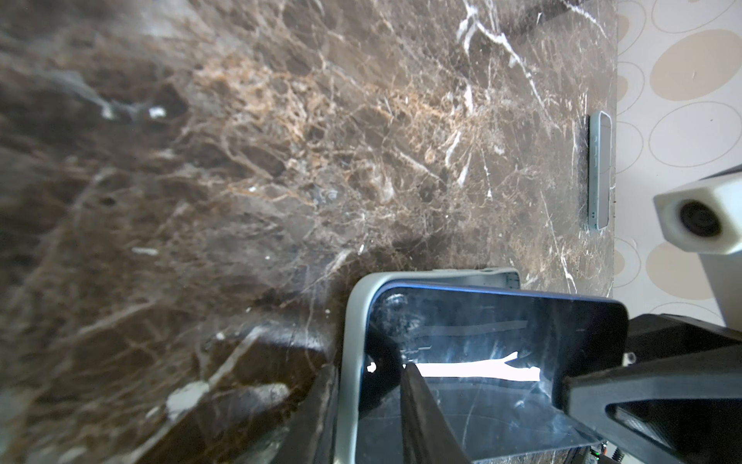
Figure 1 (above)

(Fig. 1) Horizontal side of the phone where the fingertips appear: left
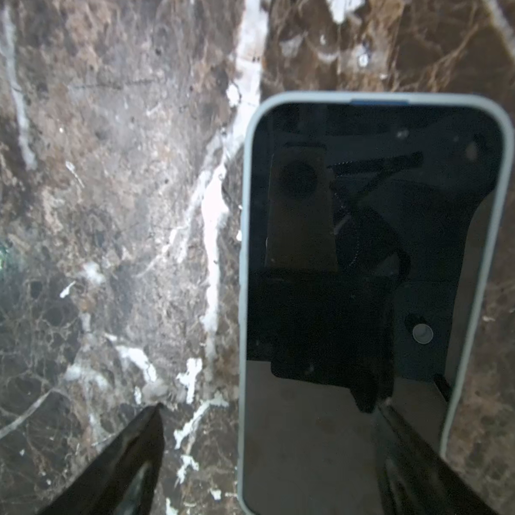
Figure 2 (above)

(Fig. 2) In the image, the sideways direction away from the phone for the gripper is left.
